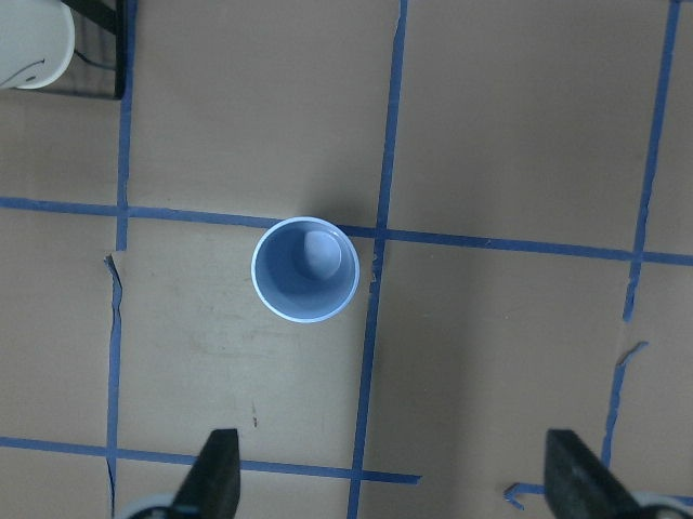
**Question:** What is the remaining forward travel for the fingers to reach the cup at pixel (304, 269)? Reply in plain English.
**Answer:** The cup at pixel (304, 269) is 31.1 cm ahead.

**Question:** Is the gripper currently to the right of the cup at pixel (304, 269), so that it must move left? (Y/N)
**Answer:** Y

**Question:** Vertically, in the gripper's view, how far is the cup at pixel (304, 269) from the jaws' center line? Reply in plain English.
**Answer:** A correction of 1.5 cm up.

